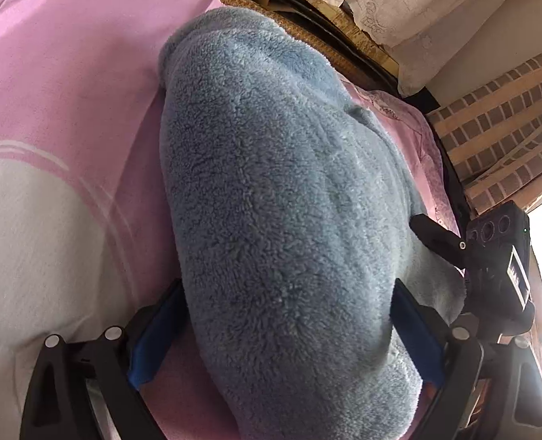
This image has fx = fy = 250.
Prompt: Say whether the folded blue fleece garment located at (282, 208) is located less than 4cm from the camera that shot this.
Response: No

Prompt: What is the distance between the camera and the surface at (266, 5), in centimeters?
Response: 32.6

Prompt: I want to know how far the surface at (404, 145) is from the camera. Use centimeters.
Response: 40.4

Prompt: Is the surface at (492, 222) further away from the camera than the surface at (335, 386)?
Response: Yes

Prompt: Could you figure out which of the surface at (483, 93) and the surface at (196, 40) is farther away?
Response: surface at (483, 93)

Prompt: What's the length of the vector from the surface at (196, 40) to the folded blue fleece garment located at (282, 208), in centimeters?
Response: 9.7

